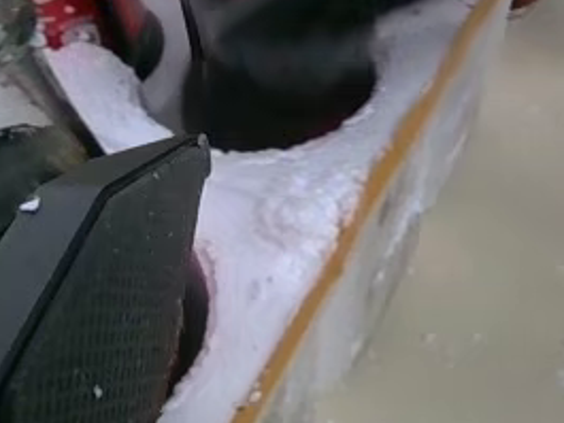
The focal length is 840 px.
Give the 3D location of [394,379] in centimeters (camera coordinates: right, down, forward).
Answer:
(3.7, 5.4, 27.7)

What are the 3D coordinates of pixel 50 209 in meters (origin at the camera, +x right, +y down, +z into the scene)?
(-0.020, 0.000, 0.079)

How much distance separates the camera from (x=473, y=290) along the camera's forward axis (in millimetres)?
295

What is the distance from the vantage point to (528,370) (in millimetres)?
275

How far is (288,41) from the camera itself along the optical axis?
0.18 m

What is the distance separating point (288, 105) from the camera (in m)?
0.21

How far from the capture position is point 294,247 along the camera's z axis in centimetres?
18.4

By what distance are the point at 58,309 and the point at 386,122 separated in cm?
14.7

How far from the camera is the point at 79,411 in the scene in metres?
0.07

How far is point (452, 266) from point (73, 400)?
9.52 inches

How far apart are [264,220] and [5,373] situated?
5.15 inches

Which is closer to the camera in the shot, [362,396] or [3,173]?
[3,173]

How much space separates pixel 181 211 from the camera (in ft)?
0.32

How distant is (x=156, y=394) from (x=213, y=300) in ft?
0.30

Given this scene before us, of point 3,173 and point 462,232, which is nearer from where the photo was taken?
point 3,173

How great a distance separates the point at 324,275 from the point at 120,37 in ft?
0.38

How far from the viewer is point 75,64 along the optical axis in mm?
244

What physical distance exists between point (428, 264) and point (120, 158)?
0.22 m

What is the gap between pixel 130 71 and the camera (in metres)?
0.24

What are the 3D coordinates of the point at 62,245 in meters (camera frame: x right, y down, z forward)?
(-0.018, 0.003, 0.074)
